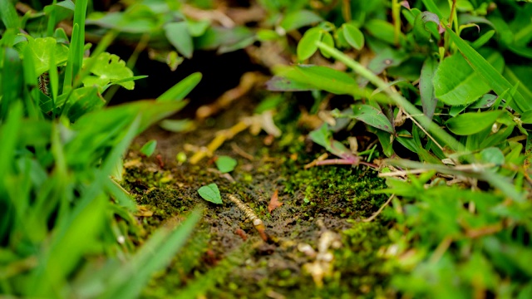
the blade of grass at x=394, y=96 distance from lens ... 22.4 centimetres
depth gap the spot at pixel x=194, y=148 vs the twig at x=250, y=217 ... 4.9 centimetres
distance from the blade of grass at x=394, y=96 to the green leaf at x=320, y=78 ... 3.3 centimetres
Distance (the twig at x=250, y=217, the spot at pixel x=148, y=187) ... 3.7 centimetres
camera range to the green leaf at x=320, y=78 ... 24.8 centimetres
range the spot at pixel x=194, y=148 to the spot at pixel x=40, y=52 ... 7.5 centimetres
